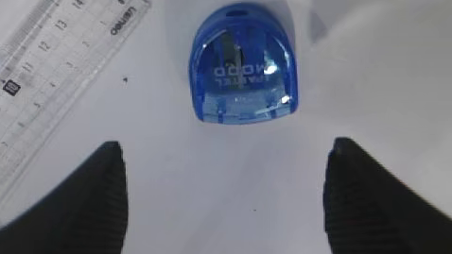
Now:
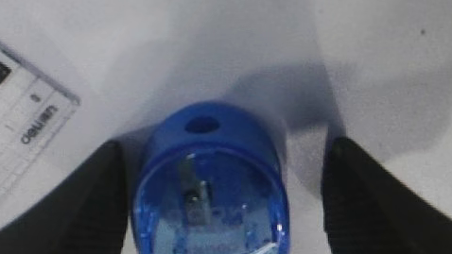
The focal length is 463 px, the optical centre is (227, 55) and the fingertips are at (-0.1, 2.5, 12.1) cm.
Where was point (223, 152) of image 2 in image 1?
[252, 26]
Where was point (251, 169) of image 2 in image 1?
[272, 42]
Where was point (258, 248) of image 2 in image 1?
[276, 103]
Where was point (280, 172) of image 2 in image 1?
[292, 50]
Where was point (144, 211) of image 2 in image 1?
[197, 77]
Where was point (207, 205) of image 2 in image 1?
[240, 70]
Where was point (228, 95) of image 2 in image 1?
out of view
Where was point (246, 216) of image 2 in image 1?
[267, 81]
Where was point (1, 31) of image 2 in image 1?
out of view
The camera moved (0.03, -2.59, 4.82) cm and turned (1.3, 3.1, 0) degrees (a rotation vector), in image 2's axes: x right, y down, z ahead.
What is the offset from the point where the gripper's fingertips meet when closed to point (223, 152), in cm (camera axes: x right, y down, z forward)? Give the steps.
Match in image 1: (252, 26)
Lens distortion: small
With the camera's turn undone = (252, 26) rotated by (-1.3, -3.1, 0) degrees = (227, 37)
Parallax in y = 37 − 152 = -115 px
Pixels from centre = 37 − 55 = -18 px
Depth = (focal length × move down − pixels from centre × move ahead) ÷ parallax = (463 × (-2.59) − (-18) × 4.82) ÷ (-115) = (-1199.17 − (-86.76)) ÷ (-115) = -1112.41 ÷ (-115) = 9.7 cm
Right of the camera = (x − centre x) × depth ÷ focal length = (223 − 227) × 9.7 ÷ 463 = -0.1 cm
Down from the camera = (y − centre y) × depth ÷ focal length = (152 − 55) × 9.7 ÷ 463 = 2.0 cm
From the fingertips = (right, down, depth) − fingertips = (-0.1, 2.0, 9.7) − (-0.1, 2.5, 12.1) = (0.0, -0.5, -2.4) cm
Between the fingers? maybe
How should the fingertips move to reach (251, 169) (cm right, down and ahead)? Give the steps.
Match in image 1: (272, 42)
Lens distortion: small
With the camera's turn undone = (272, 42) rotated by (-1.3, -3.1, 0) degrees = (247, 53)
Parallax in y = 53 − 169 = -116 px
Pixels from centre = 53 − 55 = -2 px
Depth = (focal length × move down − pixels from centre × move ahead) ÷ parallax = (463 × (-2.59) − (-2) × 4.82) ÷ (-116) = (-1199.17 − (-9.64)) ÷ (-116) = -1189.53 ÷ (-116) = 10.3 cm
Right of the camera = (x − centre x) × depth ÷ focal length = (251 − 227) × 10.3 ÷ 463 = 0.5 cm
Down from the camera = (y − centre y) × depth ÷ focal length = (169 − 55) × 10.3 ÷ 463 = 2.5 cm
From the fingertips = (right, down, depth) − fingertips = (0.5, 2.5, 10.3) − (-0.1, 2.5, 12.1) = (0.6, 0.0, -1.8) cm
Between the fingers? yes
